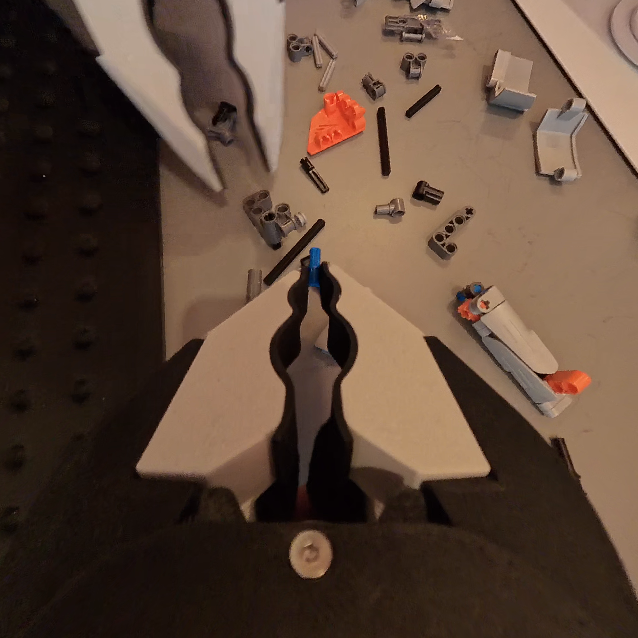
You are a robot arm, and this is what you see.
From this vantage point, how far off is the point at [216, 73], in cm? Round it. 22 centimetres
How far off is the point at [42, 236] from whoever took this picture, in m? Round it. 0.16 metres
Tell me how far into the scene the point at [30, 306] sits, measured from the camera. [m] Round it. 0.16 metres
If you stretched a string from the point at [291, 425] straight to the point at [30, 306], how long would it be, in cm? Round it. 15 centimetres
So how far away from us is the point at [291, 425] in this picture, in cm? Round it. 8 centimetres
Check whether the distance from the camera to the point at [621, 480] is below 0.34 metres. yes
